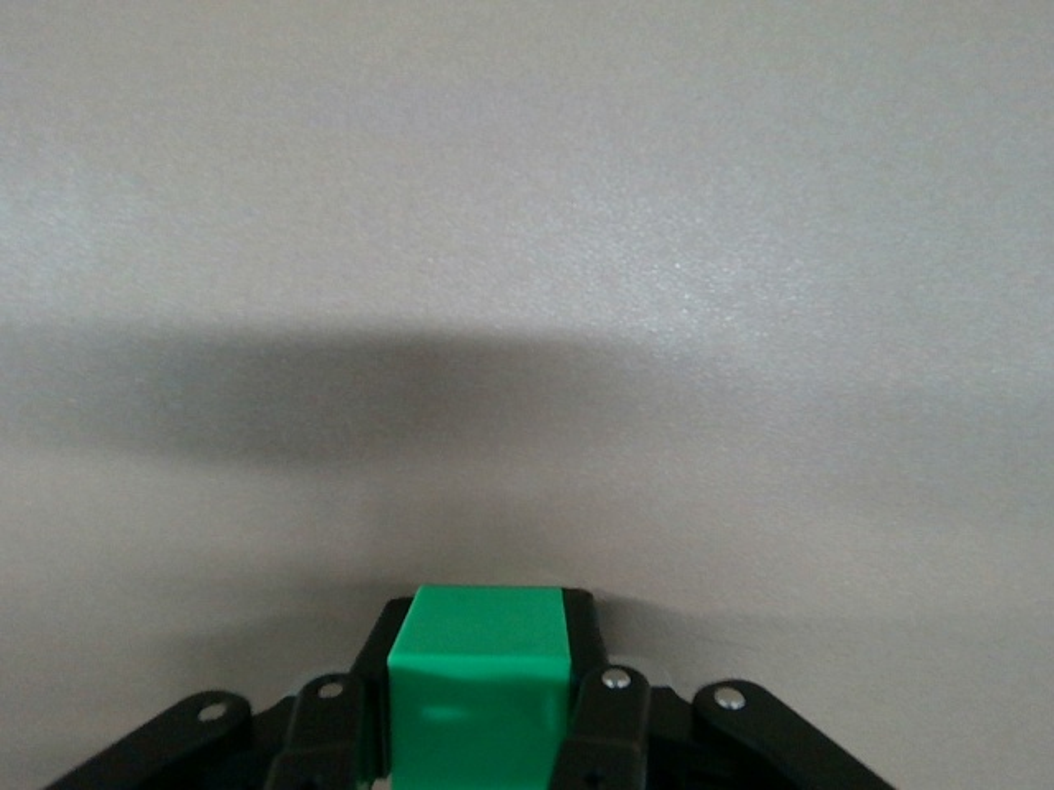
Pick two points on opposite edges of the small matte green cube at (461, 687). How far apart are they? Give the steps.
Actual size ≈ 3.3 cm
Opposite edges: (391, 687), (568, 687)
Size in pixels = 568 - 391 = 177 px
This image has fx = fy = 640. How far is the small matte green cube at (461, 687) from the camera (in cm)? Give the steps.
Distance = focal length * actual size / size in pixels = 640 * 3.3 / 177 = 11.9 cm
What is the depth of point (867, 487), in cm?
15.0
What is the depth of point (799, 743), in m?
0.10
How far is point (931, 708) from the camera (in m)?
0.16
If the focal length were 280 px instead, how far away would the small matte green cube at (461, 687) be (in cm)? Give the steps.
Distance = focal length * actual size / size in pixels = 280 * 3.3 / 177 = 5.2 cm
